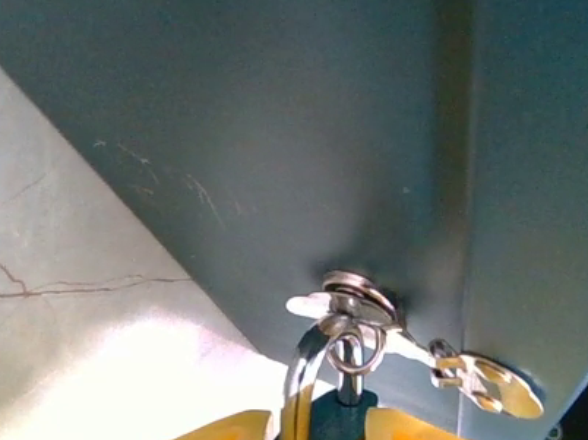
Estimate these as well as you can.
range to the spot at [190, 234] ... 0.095 metres
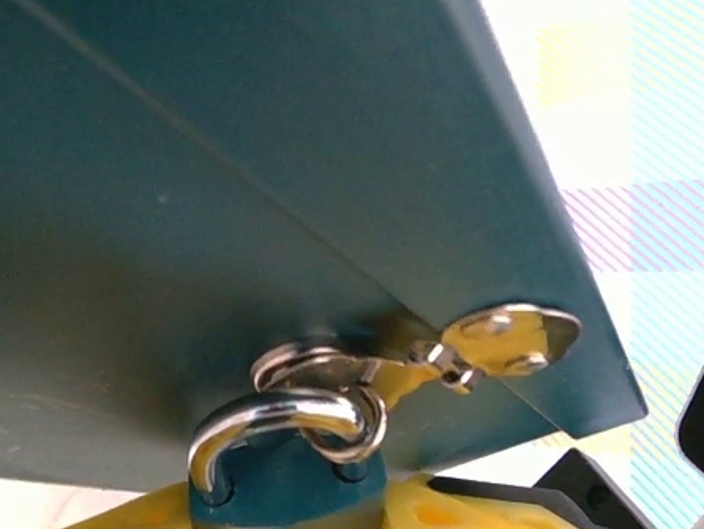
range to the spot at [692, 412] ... 0.143 metres
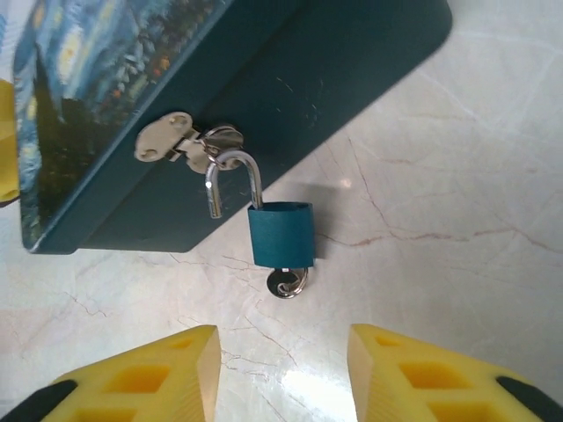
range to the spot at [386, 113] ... 0.129 metres
